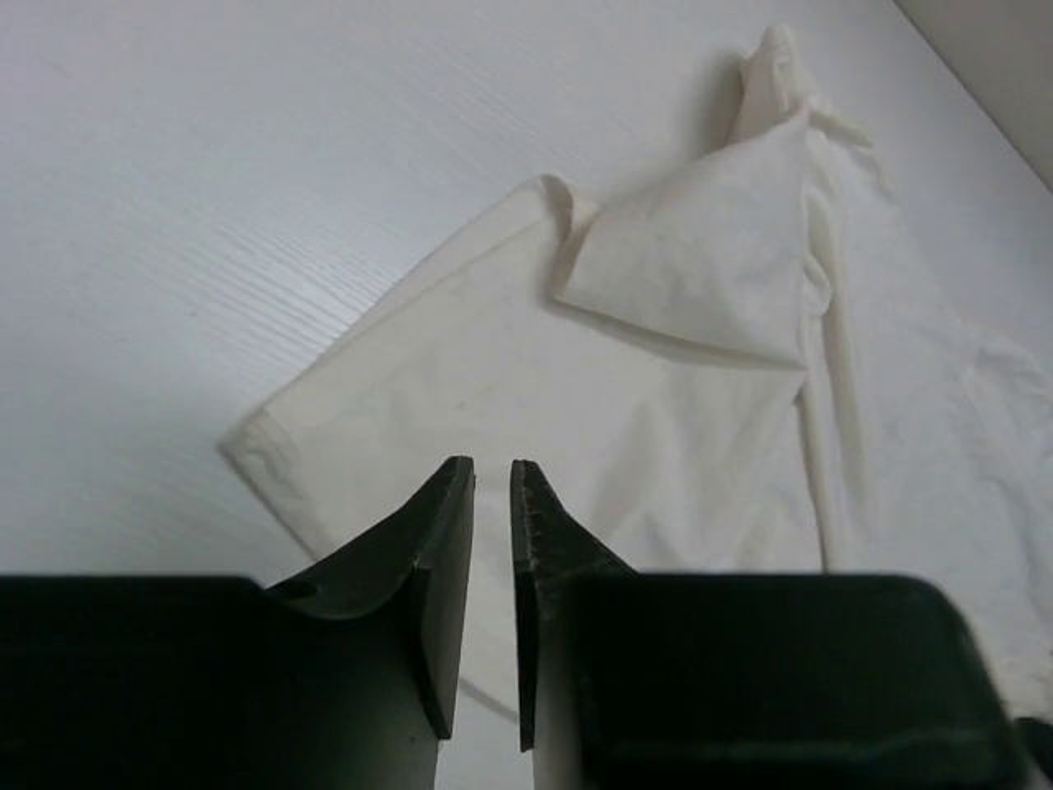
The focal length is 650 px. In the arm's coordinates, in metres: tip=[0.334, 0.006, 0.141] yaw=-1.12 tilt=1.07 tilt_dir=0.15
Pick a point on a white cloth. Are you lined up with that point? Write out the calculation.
White cloth: at (726, 354)
Going straight down, the gripper lands at: (352, 473)
Offset right in the image ≈ 0.201 m
Offset up in the image ≈ 0.065 m
Image right, in the arm's axes = (cos(yaw), sin(yaw)) = (cos(-1.12), sin(-1.12)) = (0.436, -0.900)
Image up, in the arm's axes = (-sin(yaw), cos(yaw)) = (0.900, 0.436)
Move = offset right × image right + offset up × image up = 0.201 × (0.436, -0.900) + 0.065 × (0.900, 0.436) = (0.146, -0.153) m
Goal = tip + move = (0.334, 0.006) + (0.146, -0.153) = (0.480, -0.147) m
Distance to move = √(0.146² + (-0.153)²) = 0.211 m
Lined up (within 0.02 m)? 0.211 ≥ 0.02, so no
